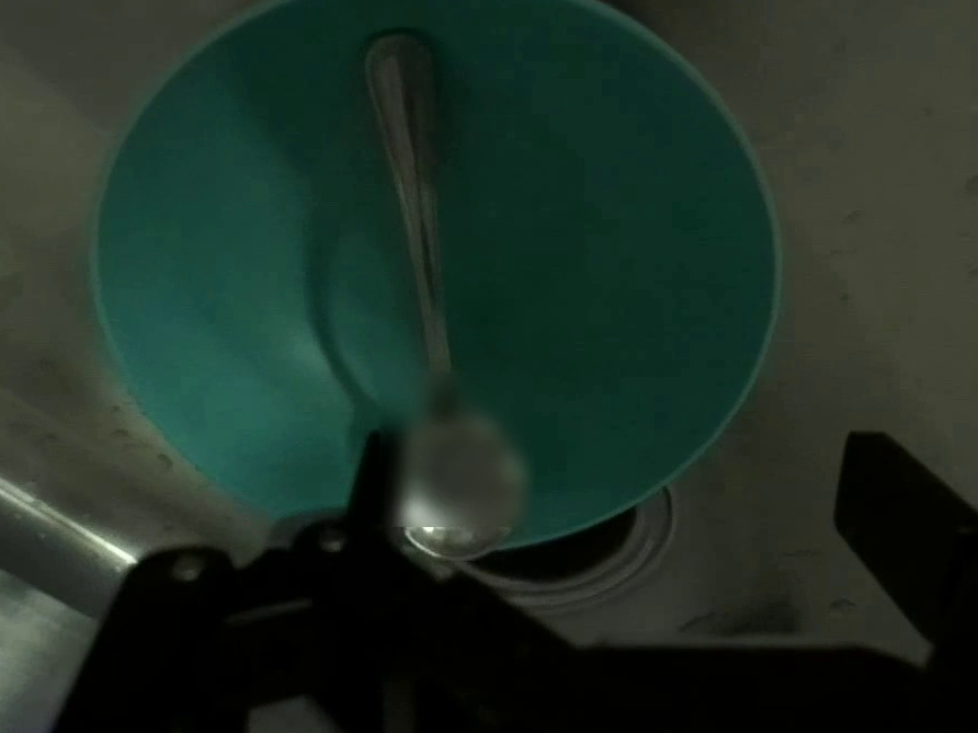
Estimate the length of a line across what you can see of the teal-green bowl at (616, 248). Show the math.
Actual size ≈ 16.4 cm
Opposite edges: (101, 209), (779, 294)
Size in pixels = √((779 - 101)² + (294 - 209)²) = 683 px
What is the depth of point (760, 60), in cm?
23.1
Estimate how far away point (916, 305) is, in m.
0.274
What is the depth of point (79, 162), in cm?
25.6
